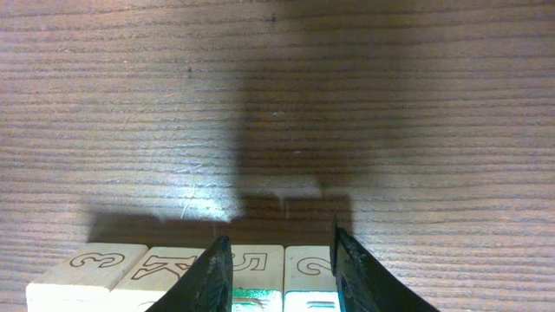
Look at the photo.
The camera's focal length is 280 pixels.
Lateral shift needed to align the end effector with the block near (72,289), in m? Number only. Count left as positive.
+0.072
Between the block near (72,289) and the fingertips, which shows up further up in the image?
the fingertips
